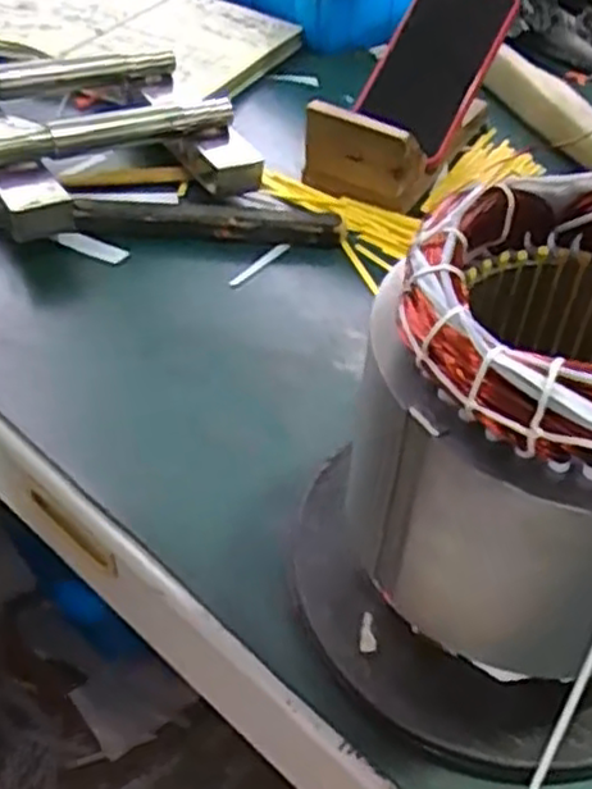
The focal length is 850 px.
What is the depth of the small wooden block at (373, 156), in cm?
61.6
